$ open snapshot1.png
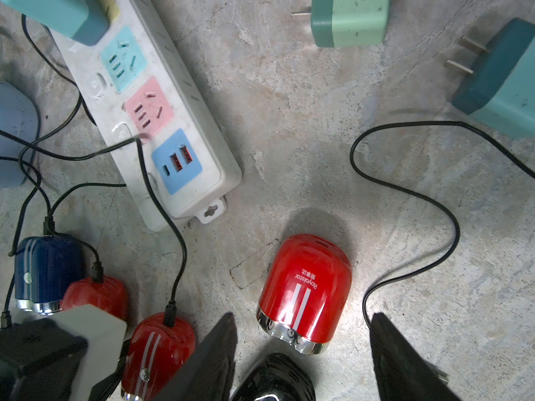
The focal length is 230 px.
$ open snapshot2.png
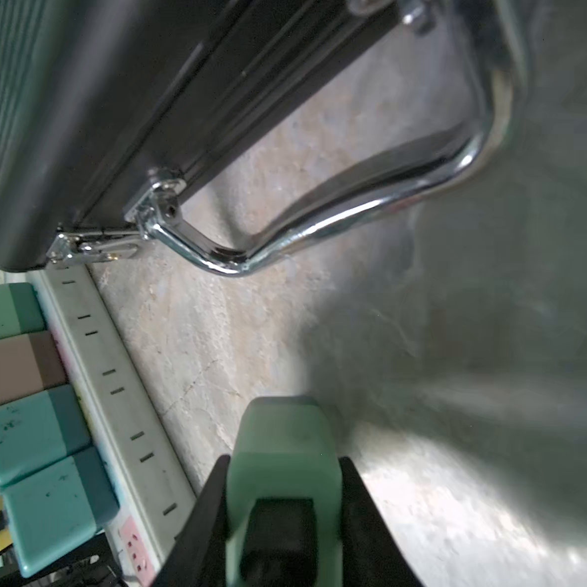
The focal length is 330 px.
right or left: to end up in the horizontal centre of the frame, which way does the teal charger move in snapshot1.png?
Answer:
Left
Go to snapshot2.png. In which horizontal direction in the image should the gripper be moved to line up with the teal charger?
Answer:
Left
